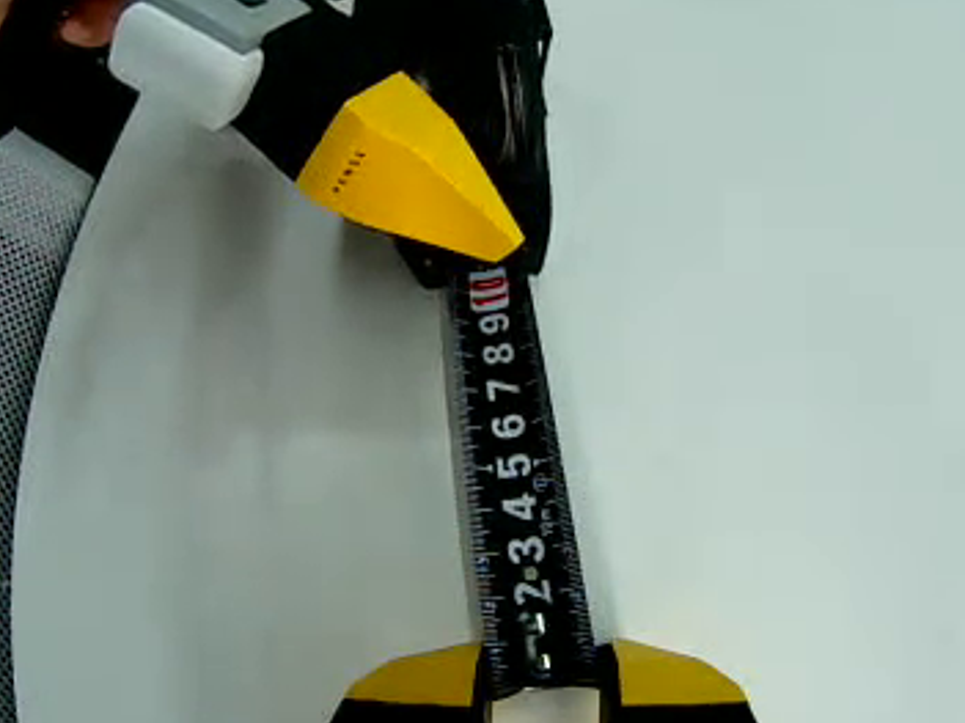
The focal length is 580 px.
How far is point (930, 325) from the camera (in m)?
0.158
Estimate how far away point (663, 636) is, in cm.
12.8
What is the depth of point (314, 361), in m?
0.165
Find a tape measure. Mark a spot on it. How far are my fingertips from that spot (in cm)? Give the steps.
Where the fingertips would meet: at (566, 621), depth ≈ 12.5 cm
Tape measure: at (537, 644), depth ≈ 10.7 cm
Ahead = object depth - fingertip depth = 10.7 - 12.5 = -1.8 cm
Right of the fingertips ≈ -0.6 cm
Down from the fingertips ≈ -0.3 cm
Total distance = sqrt(ahead^2 + right^2 + down^2) = sqrt((-1.8)^2 + (-0.6)^2 + (-0.3)^2) = 1.9 cm
